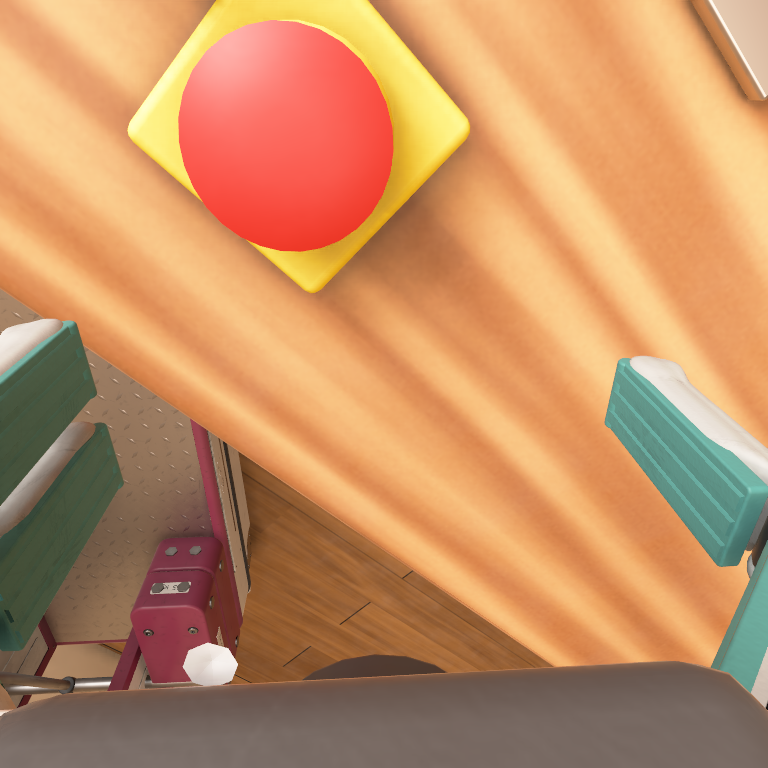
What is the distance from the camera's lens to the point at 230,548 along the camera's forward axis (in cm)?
107.5

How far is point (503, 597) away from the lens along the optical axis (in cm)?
35.9

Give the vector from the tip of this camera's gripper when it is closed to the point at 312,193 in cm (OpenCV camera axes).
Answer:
(-1.5, -5.8, 2.5)

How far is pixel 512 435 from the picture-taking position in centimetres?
29.6

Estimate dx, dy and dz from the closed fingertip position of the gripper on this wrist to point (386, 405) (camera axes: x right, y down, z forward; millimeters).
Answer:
(7, 8, 151)

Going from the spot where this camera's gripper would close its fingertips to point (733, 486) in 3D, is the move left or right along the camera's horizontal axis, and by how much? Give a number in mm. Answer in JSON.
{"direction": "right", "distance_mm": 64}

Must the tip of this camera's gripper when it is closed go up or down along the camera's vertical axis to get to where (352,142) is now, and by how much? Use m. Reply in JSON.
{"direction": "up", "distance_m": 0.070}

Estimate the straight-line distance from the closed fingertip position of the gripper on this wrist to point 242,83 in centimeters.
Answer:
8.8

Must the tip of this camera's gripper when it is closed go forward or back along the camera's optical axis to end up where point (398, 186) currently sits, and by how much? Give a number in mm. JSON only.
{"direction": "forward", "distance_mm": 75}

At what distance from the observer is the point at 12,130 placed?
214mm

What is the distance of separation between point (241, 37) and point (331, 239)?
0.184ft

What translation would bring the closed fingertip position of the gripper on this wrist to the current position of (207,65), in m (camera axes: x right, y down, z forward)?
(-0.041, -0.087, 0.013)

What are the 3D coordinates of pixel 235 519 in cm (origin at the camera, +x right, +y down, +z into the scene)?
(-29.8, 27.2, 111.6)

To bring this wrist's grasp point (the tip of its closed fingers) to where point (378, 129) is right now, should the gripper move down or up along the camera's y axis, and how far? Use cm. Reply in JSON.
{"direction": "up", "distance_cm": 7.4}

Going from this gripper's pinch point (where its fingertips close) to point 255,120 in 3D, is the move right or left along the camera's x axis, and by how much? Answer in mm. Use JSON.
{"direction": "left", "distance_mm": 29}

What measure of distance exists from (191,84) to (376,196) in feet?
0.187

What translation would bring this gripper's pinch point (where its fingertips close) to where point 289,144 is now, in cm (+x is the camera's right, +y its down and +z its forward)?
(-2.0, -6.9, 1.8)

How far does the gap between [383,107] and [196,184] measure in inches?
2.26

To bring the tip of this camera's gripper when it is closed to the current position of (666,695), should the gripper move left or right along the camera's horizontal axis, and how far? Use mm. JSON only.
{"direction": "right", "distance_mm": 16}

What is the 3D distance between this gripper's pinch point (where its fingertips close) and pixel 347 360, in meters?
0.138
